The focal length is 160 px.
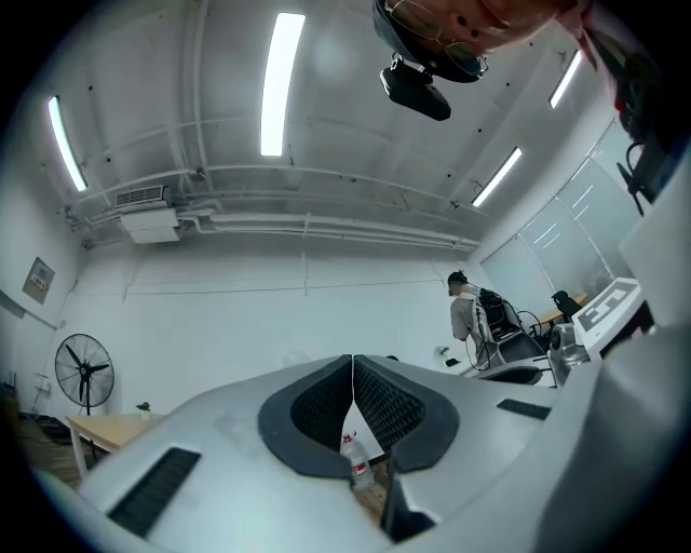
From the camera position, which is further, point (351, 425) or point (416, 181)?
point (416, 181)

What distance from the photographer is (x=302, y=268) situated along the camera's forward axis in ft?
6.875

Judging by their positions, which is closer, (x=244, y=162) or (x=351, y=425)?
(x=351, y=425)

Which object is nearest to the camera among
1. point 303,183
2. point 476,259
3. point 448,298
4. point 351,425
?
point 351,425

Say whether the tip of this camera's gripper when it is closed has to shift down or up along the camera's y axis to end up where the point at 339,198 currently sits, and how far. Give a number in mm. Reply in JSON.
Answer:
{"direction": "up", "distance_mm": 1189}

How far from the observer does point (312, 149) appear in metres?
1.873

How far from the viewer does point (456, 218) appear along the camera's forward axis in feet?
10.655

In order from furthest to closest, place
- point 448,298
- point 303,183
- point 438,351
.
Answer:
point 448,298
point 303,183
point 438,351

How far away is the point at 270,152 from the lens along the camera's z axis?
1137 millimetres

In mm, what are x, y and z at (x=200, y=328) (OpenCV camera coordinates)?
(-1567, 556, 1325)

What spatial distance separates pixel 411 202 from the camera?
9.667ft

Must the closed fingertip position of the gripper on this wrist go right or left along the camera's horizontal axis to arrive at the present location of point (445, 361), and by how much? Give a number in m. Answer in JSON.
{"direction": "right", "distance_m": 1.309}

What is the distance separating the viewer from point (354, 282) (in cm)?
221.4

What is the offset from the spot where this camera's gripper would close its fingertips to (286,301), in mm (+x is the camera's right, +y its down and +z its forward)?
(-725, 242, 1687)

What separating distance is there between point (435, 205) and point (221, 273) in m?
3.957

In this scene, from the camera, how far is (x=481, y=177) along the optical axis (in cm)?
237.9

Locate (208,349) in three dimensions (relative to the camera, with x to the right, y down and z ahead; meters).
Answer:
(-1.407, 0.736, 1.262)

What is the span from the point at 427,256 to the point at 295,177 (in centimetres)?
270.5

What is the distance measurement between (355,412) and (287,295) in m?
1.461

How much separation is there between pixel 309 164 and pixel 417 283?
2.470 m

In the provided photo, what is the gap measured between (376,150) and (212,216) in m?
2.359

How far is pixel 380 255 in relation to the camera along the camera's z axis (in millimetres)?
2646

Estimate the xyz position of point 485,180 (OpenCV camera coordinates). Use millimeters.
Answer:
(2735, -1920, 2431)

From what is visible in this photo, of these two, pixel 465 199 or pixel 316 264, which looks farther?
pixel 465 199

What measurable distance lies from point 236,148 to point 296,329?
7.566 ft

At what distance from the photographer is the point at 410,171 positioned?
2412 millimetres

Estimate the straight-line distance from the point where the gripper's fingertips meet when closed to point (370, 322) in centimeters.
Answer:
193.6
